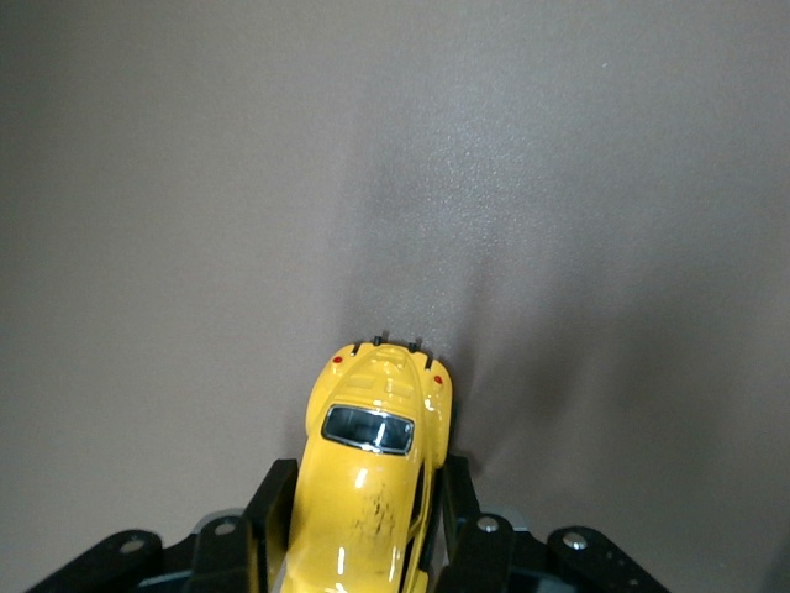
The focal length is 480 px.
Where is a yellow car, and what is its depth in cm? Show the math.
Location: (377, 423)
Endpoints: (302, 462), (434, 481)
Apparent span = √((434 - 302)² + (481 - 462)²) = 133 px
Physical span ≈ 4.0 cm
Depth = focal length · physical span / apparent span = 480 · 4.0 / 133 = 14.4 cm
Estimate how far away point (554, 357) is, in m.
0.156
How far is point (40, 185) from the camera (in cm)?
19.3
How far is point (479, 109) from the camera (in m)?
0.157
